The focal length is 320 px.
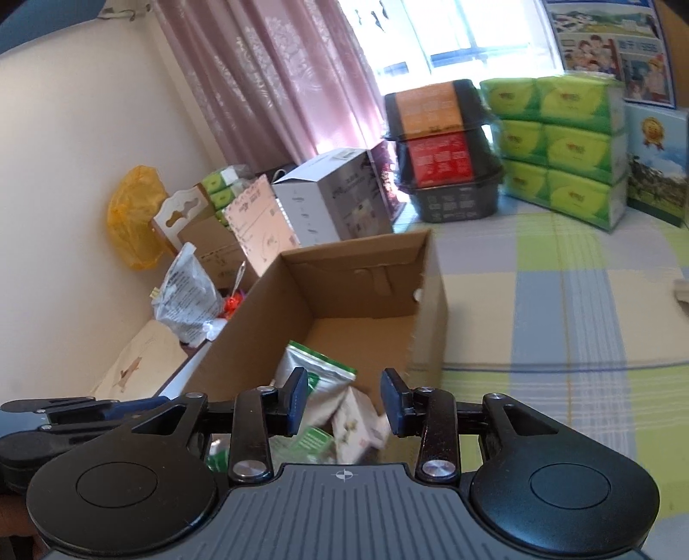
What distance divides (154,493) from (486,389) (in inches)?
13.23

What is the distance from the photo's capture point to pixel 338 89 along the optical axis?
1.29 m

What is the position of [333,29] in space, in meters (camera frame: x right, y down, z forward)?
(-0.043, -1.190, 1.059)

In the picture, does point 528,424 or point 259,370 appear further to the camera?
point 259,370

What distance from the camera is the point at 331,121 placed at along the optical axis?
4.681 ft

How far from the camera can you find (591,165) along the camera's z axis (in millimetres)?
358

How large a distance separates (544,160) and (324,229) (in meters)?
0.41

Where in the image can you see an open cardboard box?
(431, 311)

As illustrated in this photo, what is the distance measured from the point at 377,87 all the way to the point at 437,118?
96.6 centimetres

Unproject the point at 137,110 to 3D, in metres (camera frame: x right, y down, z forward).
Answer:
(-1.168, -1.064, 1.322)

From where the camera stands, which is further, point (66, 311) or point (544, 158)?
point (66, 311)

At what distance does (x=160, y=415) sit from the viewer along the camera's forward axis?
0.245ft

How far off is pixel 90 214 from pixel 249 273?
923 mm

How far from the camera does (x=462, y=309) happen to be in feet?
1.36

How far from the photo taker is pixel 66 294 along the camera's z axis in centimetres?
108.2

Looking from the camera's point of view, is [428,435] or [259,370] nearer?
[428,435]

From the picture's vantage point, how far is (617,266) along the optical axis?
1.125ft

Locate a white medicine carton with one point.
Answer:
[357, 421]

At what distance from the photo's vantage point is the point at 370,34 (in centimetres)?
112.4
